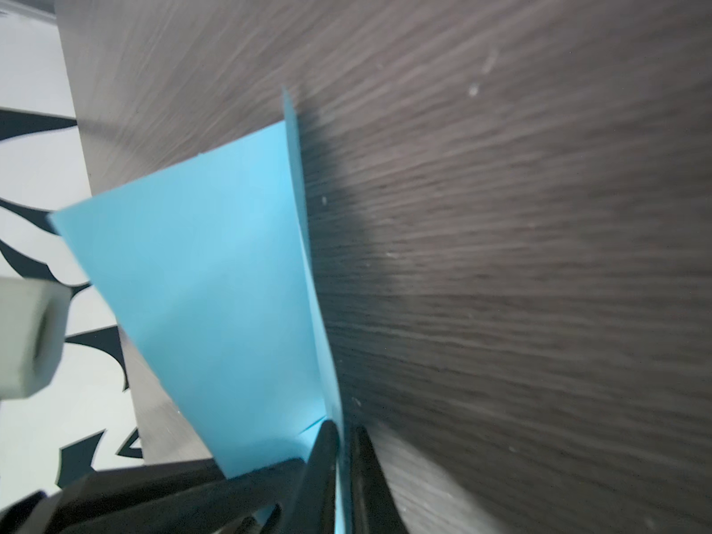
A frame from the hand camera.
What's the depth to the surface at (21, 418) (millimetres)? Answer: 436
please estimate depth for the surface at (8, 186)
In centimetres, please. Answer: 43
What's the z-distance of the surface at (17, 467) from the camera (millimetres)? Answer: 434
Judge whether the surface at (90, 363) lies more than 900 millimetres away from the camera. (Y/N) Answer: N
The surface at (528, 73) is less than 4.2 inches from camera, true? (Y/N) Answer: Y
